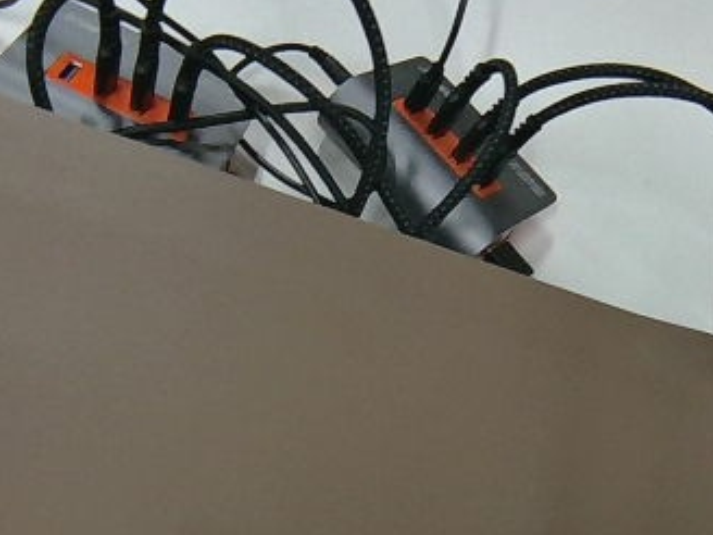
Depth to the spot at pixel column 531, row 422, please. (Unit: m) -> 0.335 m
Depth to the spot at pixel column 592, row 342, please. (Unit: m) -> 0.356 m
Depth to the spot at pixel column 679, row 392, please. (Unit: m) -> 0.355 m
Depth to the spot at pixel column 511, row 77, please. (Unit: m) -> 0.390 m
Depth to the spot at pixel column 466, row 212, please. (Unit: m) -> 0.432 m
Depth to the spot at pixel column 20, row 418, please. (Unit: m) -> 0.296 m
